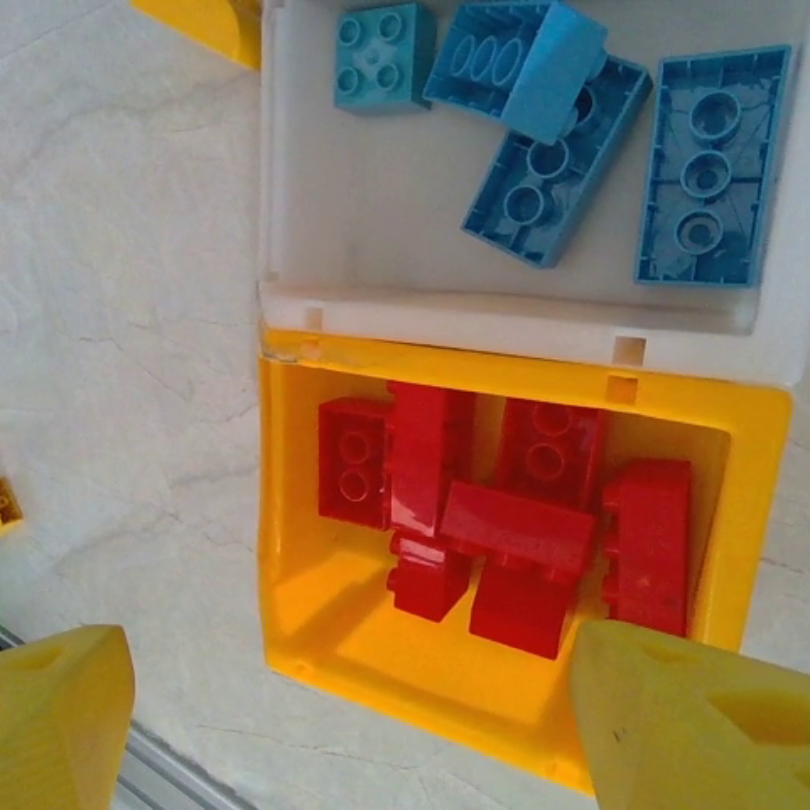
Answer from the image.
How far apart sideways are the gripper tips and the yellow bin at (314, 610), and in what direction? Measure in cm. Return JSON. Use signs: + is right.
=> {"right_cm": -1.1}
If the gripper moves 30 centimetres in the direction it points, is it still short of the yellow bin at (314, 610), or not? Return JSON.
=> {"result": false}
